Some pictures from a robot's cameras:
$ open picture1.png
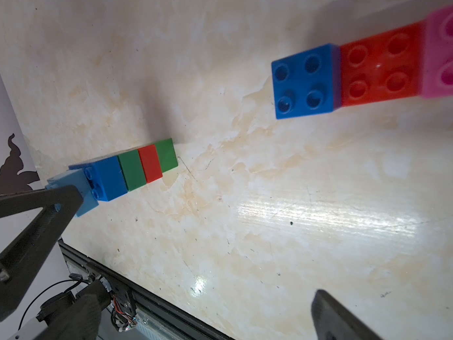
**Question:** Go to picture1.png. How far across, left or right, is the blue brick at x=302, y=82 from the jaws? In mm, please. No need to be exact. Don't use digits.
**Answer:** Right fifty-three millimetres

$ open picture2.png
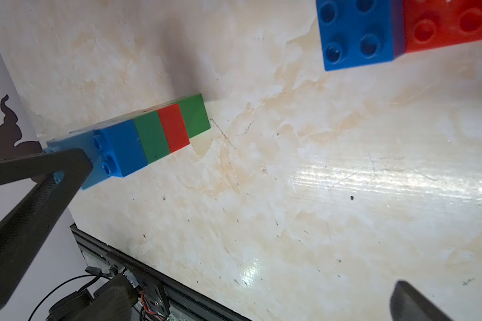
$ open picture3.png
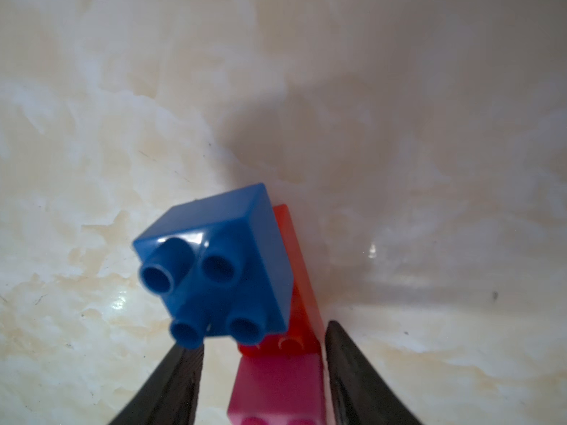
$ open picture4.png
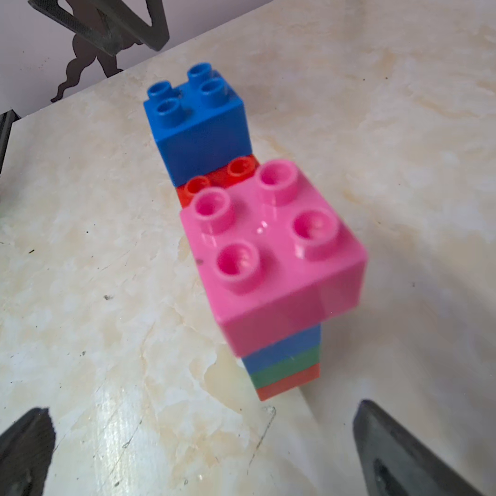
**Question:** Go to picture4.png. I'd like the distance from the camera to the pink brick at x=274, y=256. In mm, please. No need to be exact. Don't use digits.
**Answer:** Sixty-three millimetres

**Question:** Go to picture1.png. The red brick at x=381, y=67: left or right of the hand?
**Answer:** Right

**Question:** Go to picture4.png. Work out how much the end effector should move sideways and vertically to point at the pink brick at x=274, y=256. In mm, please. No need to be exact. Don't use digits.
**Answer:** Right fourteen millimetres / up fifty-eight millimetres

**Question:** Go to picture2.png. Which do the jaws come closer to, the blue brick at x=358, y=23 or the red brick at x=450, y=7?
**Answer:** The blue brick

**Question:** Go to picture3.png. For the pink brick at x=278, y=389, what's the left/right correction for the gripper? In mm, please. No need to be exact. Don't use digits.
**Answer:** Right five millimetres

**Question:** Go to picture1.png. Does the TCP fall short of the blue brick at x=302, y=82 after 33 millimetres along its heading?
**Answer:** Yes

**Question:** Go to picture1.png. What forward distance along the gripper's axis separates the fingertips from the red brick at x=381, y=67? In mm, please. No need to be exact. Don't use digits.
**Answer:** Sixty-five millimetres

